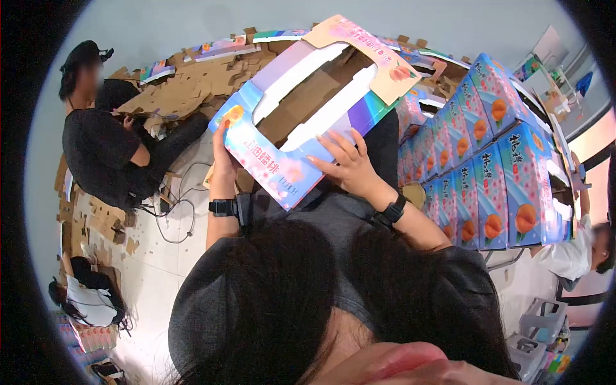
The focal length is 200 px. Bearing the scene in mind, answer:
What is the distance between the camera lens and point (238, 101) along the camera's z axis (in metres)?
0.332

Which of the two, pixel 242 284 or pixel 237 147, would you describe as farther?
pixel 237 147

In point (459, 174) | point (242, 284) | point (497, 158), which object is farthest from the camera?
point (459, 174)

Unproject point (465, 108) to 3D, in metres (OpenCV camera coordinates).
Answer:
(0.425, -0.246, 0.440)

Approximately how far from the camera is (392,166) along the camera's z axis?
1.539 feet

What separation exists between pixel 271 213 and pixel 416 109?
2.609 feet

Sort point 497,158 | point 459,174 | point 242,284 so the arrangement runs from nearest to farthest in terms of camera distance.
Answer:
1. point 242,284
2. point 497,158
3. point 459,174

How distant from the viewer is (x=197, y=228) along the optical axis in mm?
861

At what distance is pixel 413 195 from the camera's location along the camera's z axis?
503 mm

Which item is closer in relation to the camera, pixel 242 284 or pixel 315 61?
pixel 242 284

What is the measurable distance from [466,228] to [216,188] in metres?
0.608

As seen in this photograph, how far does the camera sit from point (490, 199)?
33.5 centimetres

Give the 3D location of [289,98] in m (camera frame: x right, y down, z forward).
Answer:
(-0.079, -0.213, 0.416)

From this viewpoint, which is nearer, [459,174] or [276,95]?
[276,95]

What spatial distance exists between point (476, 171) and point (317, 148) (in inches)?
16.19

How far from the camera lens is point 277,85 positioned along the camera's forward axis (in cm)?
33.4

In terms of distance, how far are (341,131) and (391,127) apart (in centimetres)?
19.4

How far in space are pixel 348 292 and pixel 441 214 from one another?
512 mm

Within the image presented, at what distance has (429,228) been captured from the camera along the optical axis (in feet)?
1.145

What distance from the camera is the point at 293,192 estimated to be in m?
0.342

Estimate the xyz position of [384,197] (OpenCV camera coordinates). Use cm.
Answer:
(12.1, 1.3, 37.8)

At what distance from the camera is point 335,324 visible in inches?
6.22

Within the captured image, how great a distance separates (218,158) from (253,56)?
4.162 ft
